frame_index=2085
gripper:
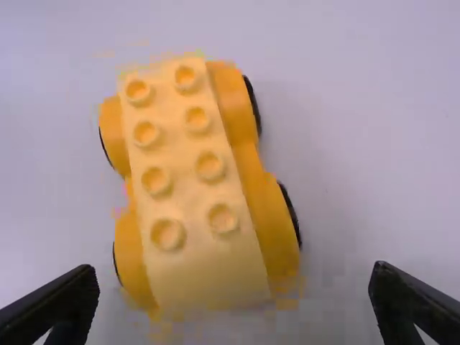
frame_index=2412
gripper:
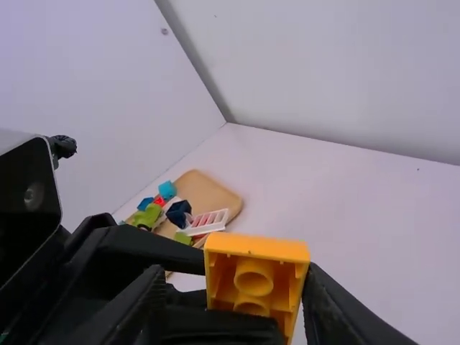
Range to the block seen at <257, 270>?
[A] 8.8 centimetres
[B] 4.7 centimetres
[A] 8.8 centimetres
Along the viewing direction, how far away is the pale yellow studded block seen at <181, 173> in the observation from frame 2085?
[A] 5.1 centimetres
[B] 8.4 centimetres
[B] 8.4 centimetres
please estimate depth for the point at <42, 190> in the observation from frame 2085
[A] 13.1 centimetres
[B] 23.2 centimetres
[A] 13.1 centimetres
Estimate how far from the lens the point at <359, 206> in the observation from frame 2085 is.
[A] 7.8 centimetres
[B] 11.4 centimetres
[B] 11.4 centimetres
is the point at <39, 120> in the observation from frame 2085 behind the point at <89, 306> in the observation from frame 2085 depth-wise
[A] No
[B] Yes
[B] Yes
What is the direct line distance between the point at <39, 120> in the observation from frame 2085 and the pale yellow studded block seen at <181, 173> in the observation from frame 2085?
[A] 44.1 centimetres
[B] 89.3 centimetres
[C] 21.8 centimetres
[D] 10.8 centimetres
[D] 10.8 centimetres
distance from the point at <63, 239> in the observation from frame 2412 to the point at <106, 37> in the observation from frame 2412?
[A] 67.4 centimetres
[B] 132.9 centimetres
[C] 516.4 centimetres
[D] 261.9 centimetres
[A] 67.4 centimetres
